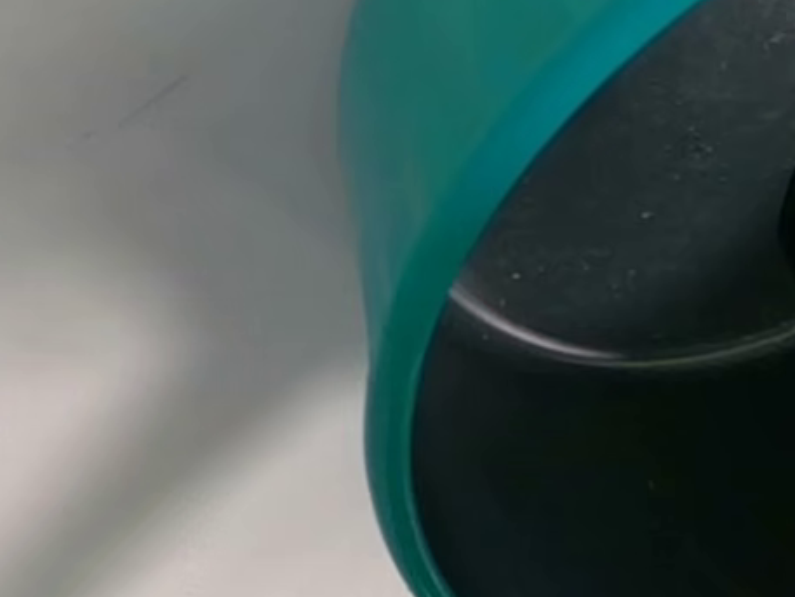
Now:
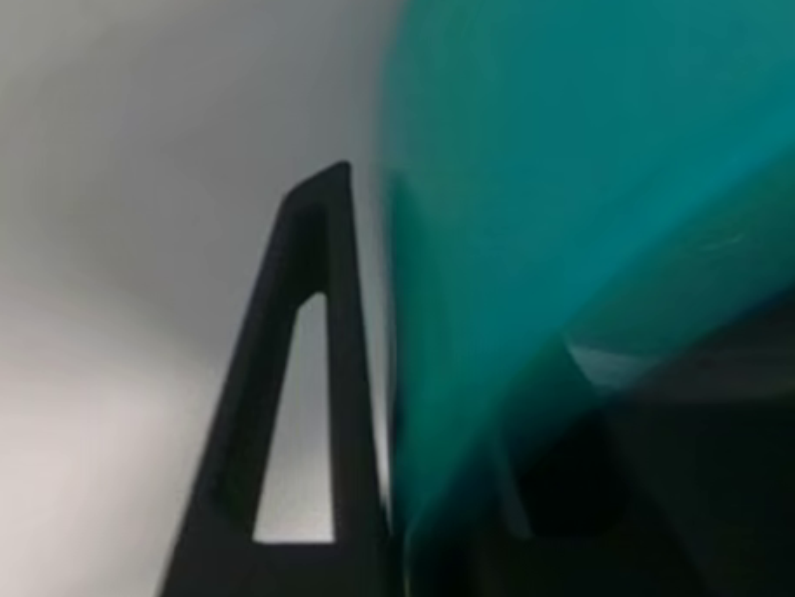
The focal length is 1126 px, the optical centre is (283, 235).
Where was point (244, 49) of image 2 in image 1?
[281, 110]
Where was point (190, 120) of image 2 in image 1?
[233, 171]
